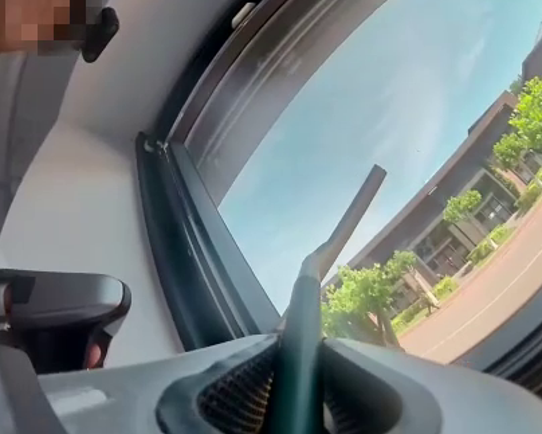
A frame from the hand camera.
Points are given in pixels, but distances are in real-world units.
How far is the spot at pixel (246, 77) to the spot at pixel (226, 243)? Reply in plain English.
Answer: distance from the spot at pixel (246, 77) to the spot at pixel (226, 243) is roughly 45.2 centimetres
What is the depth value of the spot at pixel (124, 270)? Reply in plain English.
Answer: Measured from the camera, the spot at pixel (124, 270) is 27.6 centimetres away.
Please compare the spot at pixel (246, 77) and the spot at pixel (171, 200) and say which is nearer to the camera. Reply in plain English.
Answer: From the camera's viewpoint, the closer of the spot at pixel (246, 77) and the spot at pixel (171, 200) is the spot at pixel (171, 200).
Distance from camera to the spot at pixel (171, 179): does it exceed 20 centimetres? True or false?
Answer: true
